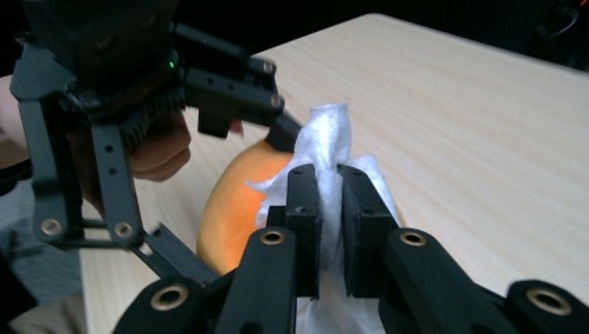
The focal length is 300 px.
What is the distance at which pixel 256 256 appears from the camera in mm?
60

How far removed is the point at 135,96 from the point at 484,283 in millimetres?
250

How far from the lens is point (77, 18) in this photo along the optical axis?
0.345 feet

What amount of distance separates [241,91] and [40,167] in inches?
3.45

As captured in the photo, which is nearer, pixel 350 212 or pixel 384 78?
pixel 350 212

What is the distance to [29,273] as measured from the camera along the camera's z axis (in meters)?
1.055

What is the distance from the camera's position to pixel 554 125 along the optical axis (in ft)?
1.060

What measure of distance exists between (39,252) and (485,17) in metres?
2.085

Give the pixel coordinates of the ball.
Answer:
(236, 202)

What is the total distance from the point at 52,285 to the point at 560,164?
1352 millimetres

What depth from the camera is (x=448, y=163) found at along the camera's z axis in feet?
0.989

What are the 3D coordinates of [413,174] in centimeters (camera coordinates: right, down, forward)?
(11.7, 0.8, 29.6)

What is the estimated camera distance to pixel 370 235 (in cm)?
7.2

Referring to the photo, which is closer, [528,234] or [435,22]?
[528,234]

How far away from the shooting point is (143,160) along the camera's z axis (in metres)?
0.169

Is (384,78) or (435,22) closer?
(384,78)

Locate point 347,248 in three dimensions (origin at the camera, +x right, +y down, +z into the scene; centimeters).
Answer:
(1.5, 2.2, 8.3)

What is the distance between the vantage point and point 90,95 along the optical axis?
0.126m

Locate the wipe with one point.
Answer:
(327, 132)
